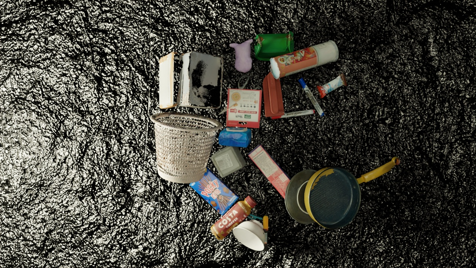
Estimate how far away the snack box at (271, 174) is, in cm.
114.4
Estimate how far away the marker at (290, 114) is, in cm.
115.8
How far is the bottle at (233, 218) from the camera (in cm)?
115.5
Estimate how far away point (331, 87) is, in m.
1.130
